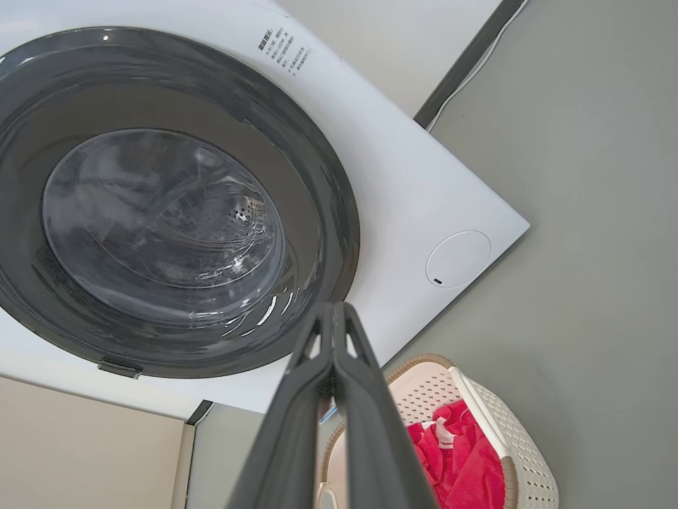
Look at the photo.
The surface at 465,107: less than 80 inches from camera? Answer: yes
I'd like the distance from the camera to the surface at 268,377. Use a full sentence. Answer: From the look of it, the surface at 268,377 is 26.9 inches from the camera.
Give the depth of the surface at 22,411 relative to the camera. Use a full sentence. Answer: Along the camera's viewing axis, the surface at 22,411 is 49.8 inches out.
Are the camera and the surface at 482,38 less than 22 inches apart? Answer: no
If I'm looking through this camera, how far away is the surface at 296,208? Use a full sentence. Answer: From the look of it, the surface at 296,208 is 20.0 inches from the camera.
